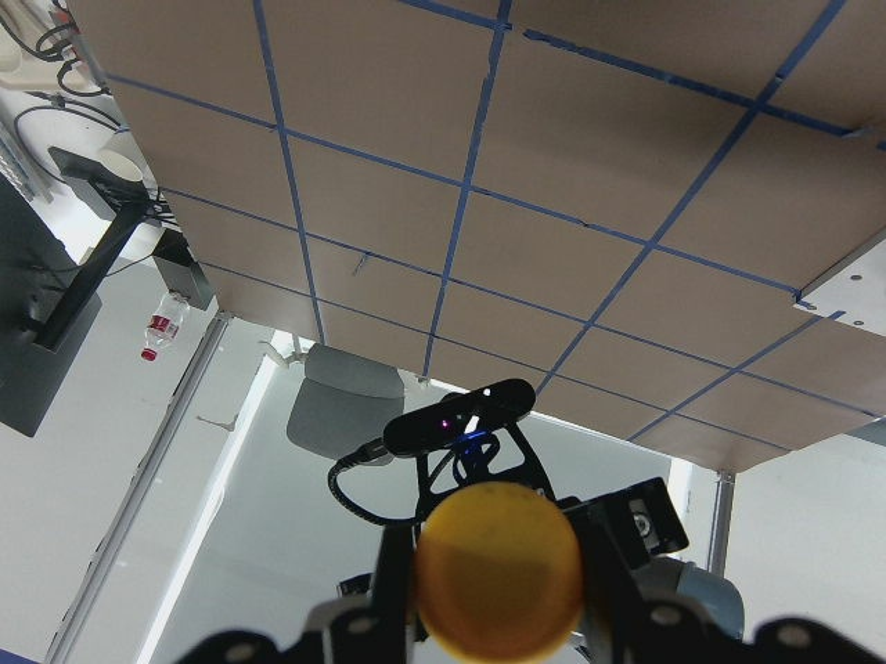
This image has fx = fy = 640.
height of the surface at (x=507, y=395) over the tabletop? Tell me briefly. It's 36.0 cm up.
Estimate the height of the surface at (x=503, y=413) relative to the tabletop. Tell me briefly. Its height is 37.0 cm.
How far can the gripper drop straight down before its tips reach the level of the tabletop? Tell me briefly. The drop is 46.5 cm.
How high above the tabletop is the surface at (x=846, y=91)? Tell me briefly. It's 0.0 cm up.
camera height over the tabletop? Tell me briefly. The camera is at 48.0 cm.
